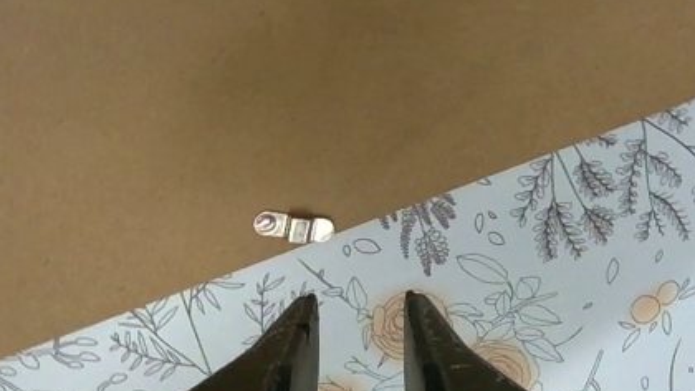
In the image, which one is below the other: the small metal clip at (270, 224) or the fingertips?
The fingertips

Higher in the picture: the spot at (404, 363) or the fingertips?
The fingertips

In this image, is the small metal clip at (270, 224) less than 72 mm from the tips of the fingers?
Yes

